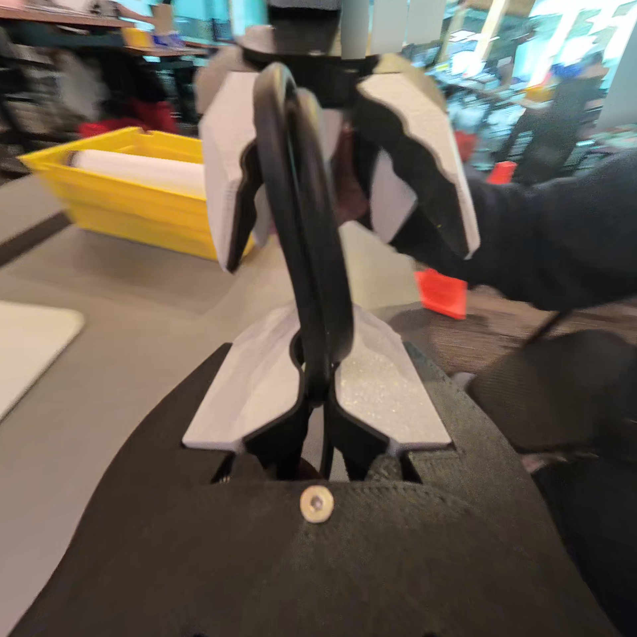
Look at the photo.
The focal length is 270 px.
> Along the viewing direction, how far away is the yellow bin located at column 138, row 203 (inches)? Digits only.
14.1
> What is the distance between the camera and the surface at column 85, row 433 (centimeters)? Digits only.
22.9
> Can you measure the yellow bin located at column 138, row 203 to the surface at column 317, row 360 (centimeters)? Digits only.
40.6
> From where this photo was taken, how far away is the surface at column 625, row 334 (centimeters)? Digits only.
156.8
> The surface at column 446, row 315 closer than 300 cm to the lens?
Yes.
